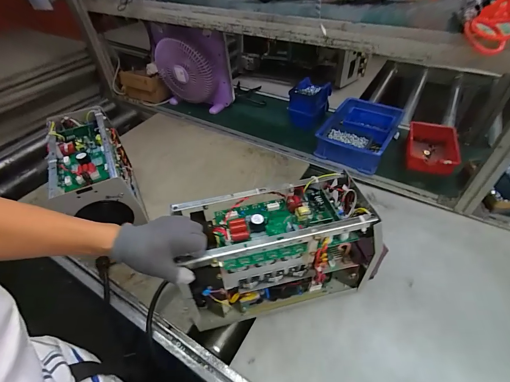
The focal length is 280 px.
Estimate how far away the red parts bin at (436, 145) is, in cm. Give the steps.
Opposite edges: (405, 149), (459, 149)
Physical size: about 17.7 cm
Size in pixels = 459 - 405 = 54 px
Distance = focal length * physical size / size in pixels = 280 * 17.7 / 54 = 91.8 cm
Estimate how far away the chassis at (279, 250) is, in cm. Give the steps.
Opposite edges: (179, 288), (387, 247)
Physical size: about 41.4 cm
Size in pixels = sqrt((387 - 179)^2 + (288 - 247)^2) = 212 px
Distance = focal length * physical size / size in pixels = 280 * 41.4 / 212 = 54.7 cm
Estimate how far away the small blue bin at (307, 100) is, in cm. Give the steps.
Opposite edges: (308, 77), (308, 129)
Physical size: about 20.2 cm
Size in pixels = 129 - 77 = 52 px
Distance = focal length * physical size / size in pixels = 280 * 20.2 / 52 = 108.8 cm
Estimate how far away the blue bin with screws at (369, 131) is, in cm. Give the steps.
Opposite edges: (324, 121), (388, 144)
Physical size: about 23.8 cm
Size in pixels = sqrt((388 - 324)^2 + (144 - 121)^2) = 68 px
Distance = focal length * physical size / size in pixels = 280 * 23.8 / 68 = 98.0 cm
